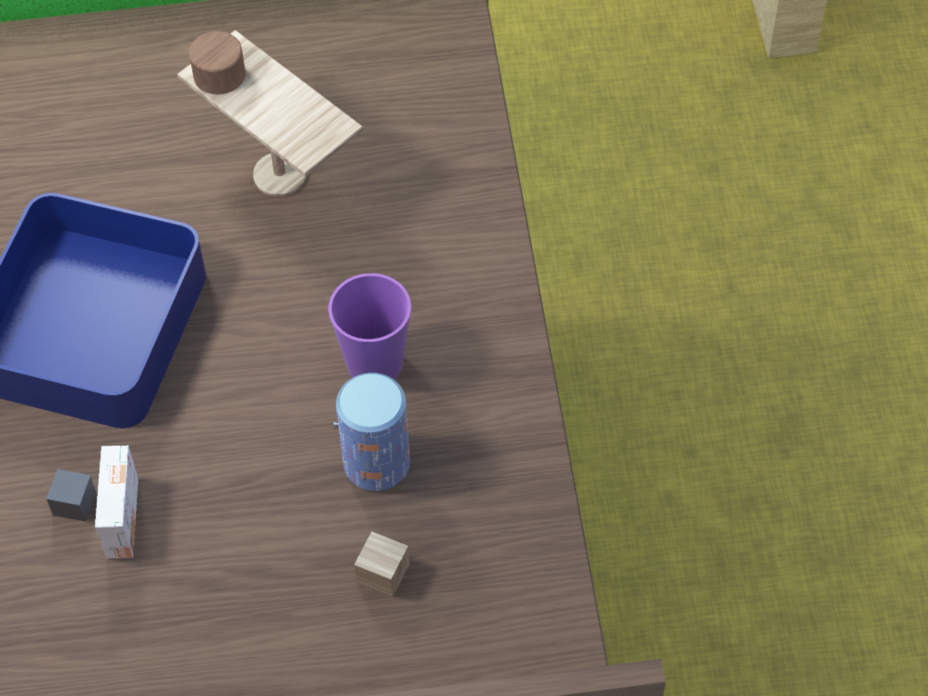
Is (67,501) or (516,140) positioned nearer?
(67,501)

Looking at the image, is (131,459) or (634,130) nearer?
(131,459)

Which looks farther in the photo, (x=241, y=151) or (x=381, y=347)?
(x=241, y=151)

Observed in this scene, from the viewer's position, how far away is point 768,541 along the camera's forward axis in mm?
2844

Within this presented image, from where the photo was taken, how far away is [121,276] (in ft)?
7.02

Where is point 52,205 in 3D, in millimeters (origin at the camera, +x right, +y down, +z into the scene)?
(-434, -150, 2136)

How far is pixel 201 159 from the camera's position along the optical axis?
222.7 centimetres

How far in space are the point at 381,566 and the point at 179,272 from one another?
16.87 inches

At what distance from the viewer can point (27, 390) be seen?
202.9 cm

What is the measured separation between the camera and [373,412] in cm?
190.7

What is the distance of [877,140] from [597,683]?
71.58 inches

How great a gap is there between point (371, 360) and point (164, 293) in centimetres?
26.2

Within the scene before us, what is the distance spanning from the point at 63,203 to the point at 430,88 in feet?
1.42

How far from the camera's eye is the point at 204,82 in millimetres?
2096

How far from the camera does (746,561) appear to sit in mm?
2828

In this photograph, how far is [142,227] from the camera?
212.4 centimetres

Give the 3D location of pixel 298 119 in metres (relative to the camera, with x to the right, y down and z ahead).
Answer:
(-0.170, -0.236, 2.089)
